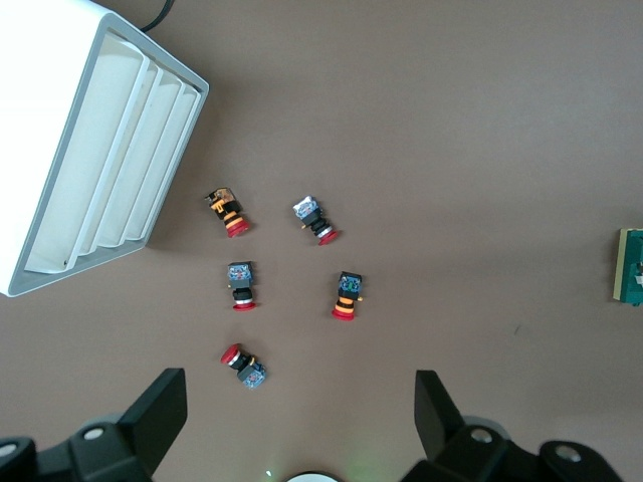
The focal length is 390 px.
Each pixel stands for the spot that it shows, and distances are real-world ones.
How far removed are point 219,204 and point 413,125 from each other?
328 millimetres

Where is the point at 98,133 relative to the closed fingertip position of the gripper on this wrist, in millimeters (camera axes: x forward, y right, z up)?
(233, -222, 178)

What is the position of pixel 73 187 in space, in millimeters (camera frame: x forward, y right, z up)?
(398, -259, 60)

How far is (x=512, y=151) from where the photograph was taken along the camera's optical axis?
0.62m

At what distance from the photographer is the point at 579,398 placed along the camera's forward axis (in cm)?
69.1

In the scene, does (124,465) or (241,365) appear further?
(241,365)

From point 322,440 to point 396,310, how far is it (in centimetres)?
28.0

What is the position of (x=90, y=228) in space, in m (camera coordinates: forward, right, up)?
(0.462, -0.279, 0.020)

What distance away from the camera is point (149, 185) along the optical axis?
574 mm

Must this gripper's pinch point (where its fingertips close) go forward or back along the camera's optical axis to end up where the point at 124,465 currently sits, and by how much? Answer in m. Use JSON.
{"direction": "back", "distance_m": 0.076}

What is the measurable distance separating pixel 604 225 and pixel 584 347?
0.22m

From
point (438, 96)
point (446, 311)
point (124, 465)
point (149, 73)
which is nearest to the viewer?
point (124, 465)

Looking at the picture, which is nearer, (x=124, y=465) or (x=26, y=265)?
(x=124, y=465)

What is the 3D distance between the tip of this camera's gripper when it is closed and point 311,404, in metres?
0.58

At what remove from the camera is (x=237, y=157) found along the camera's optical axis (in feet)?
2.05

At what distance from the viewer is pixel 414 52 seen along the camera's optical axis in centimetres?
59.4

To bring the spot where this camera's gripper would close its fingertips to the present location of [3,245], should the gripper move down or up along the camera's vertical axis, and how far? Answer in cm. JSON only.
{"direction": "up", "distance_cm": 6.2}

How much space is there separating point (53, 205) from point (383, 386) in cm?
56.4

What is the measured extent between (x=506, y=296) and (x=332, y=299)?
0.30m

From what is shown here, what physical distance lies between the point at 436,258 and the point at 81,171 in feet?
1.69

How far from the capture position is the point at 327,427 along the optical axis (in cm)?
70.6

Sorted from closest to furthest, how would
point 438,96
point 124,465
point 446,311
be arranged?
1. point 124,465
2. point 438,96
3. point 446,311

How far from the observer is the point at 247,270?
0.63m

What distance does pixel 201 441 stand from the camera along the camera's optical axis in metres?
0.71

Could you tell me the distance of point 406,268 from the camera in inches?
25.70

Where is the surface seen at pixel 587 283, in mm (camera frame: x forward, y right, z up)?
(654, 445, -65)

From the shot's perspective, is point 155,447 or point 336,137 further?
point 336,137
